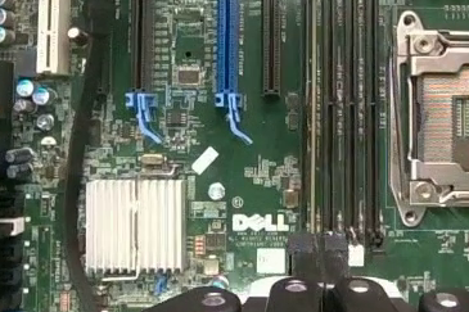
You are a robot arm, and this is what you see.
**Question:** If the socket were shoved sideways into the silver heatsink, which side of the socket would take the hit, left or right, as the camera sees it?
**Answer:** left

**Question:** After a left-right flip of the image, is the silver heatsink to the right or left of the socket?
**Answer:** right

**Question:** Suppose the gripper picks items starting from the bottom of the frame and working up. Which of the silver heatsink or the socket does it pick second?
**Answer:** the socket

